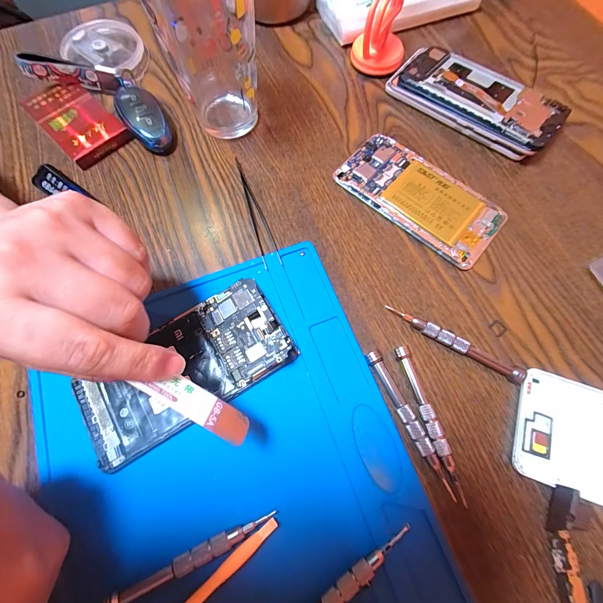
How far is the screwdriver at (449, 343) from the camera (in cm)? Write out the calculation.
Edge pixels: (384, 306), (524, 379)
Actual size parallel to the image plane ≈ 11.7 cm
Apparent size = √((524 - 384)² + (379 - 306)²) = 158 px
Focal length ≈ 310 px
Distance = focal length · actual size / apparent size = 310 · 11.7 / 158 = 23.0 cm
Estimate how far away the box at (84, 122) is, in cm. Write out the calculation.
Edge pixels: (47, 87), (109, 154)
Actual size parallel to the image plane ≈ 8.8 cm
Apparent size = √((109 - 47)² + (154 - 87)²) = 91 px
Distance = focal length · actual size / apparent size = 310 · 8.8 / 91 = 30.0 cm
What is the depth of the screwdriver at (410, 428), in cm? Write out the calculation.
Edge pixels: (369, 351), (452, 494)
Actual size parallel to the image plane ≈ 11.2 cm
Apparent size = √((452 - 369)² + (494 - 351)²) = 165 px
Distance = focal length · actual size / apparent size = 310 · 11.2 / 165 = 21.0 cm
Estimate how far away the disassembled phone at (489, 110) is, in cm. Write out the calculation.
Edge pixels: (402, 64), (552, 138)
Actual size parallel to the image plane ≈ 16.3 cm
Apparent size = √((552 - 402)² + (138 - 64)²) = 167 px
Distance = focal length · actual size / apparent size = 310 · 16.3 / 167 = 30.3 cm
